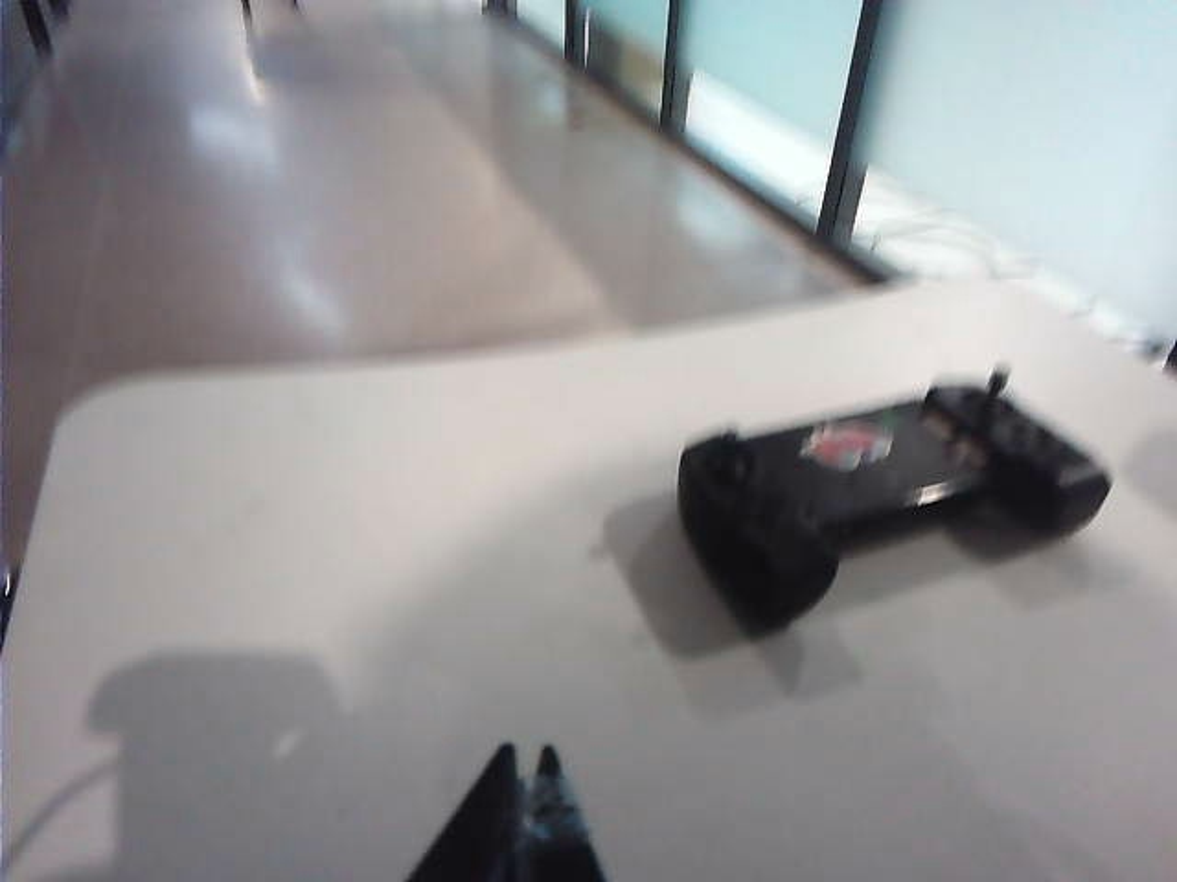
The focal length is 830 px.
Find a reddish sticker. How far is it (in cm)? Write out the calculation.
Position in the image: (835, 445)
Edges: (802, 446), (891, 446)
Size in pixels = 891 - 802 = 89 px
Physical size ≈ 5.0 cm
Distance = focal length * physical size / size in pixels = 830 * 5.0 / 89 = 46.6 cm
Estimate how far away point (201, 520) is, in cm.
43.4
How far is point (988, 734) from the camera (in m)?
0.356
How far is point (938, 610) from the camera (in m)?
0.410
